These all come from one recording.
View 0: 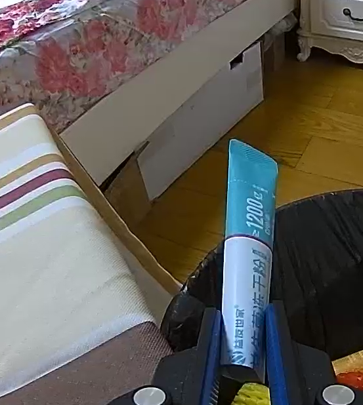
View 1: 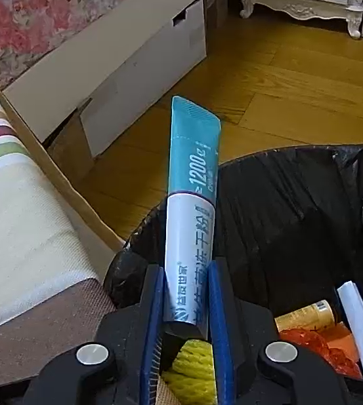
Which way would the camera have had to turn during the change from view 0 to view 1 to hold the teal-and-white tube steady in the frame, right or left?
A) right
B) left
B
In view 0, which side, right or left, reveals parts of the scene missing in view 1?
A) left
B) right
A
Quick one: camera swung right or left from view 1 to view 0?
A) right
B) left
B
